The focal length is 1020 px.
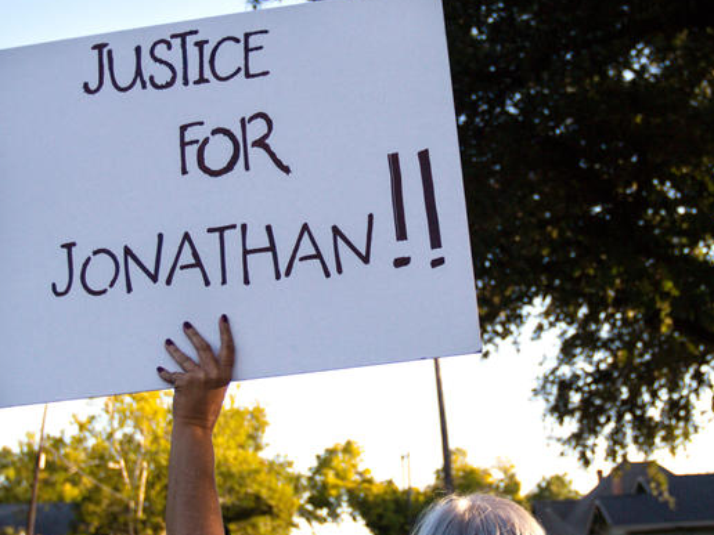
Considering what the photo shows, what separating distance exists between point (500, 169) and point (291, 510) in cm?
3723

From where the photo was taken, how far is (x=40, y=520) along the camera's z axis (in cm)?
7914

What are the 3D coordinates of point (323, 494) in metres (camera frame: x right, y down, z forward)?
(-1.52, 10.21, 45.74)

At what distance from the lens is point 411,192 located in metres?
2.30

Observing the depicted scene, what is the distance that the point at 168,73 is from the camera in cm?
254

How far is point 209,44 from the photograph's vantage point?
254 cm

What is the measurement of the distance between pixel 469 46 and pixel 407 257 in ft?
23.2

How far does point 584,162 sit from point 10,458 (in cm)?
4935

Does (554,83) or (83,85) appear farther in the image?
(554,83)

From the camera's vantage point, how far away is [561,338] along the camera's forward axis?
12817 millimetres

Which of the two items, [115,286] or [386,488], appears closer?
[115,286]

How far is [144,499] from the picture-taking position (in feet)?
140

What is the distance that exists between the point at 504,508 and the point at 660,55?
1010 centimetres

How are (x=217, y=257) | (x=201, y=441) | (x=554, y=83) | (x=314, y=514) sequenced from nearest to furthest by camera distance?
(x=201, y=441)
(x=217, y=257)
(x=554, y=83)
(x=314, y=514)

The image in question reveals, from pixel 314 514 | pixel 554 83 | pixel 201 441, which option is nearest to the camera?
pixel 201 441

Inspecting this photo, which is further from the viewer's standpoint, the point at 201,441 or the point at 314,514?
the point at 314,514

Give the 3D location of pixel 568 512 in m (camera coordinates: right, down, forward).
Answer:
(13.21, 15.37, 62.33)

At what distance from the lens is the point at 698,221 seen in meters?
9.11

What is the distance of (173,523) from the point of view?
1906 mm

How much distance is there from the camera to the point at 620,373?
12.6 meters

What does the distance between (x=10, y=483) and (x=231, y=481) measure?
35.3 m

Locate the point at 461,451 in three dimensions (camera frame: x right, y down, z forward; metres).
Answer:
(6.12, 10.81, 59.23)

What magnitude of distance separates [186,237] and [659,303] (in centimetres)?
813
